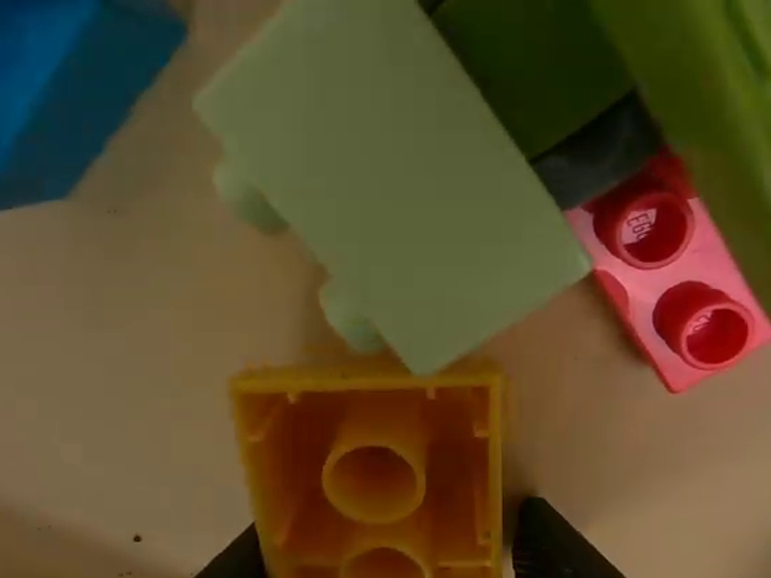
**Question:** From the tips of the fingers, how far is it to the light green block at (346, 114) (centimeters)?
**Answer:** 7 cm

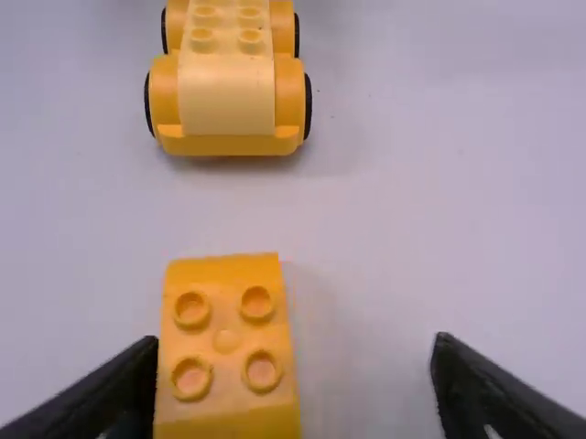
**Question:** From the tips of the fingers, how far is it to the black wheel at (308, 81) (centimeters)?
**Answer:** 10 cm

